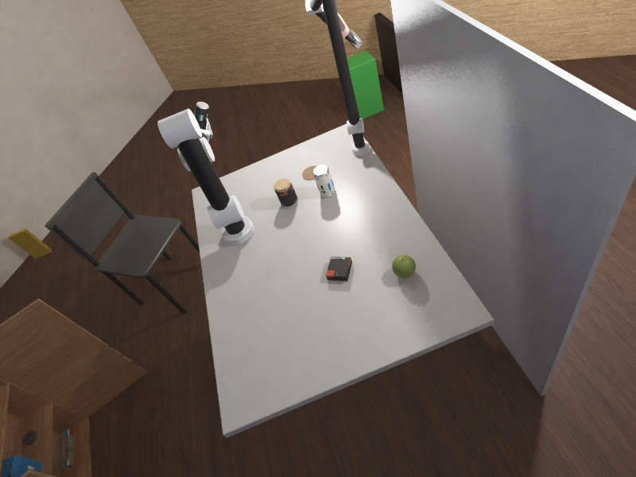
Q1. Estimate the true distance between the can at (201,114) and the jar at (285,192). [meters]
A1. 0.52 m

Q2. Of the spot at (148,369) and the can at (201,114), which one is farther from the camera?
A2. the spot at (148,369)

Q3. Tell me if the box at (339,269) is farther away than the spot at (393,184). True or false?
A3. false

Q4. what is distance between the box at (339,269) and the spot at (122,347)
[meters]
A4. 1.92 m

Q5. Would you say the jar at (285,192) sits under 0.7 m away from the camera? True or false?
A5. false

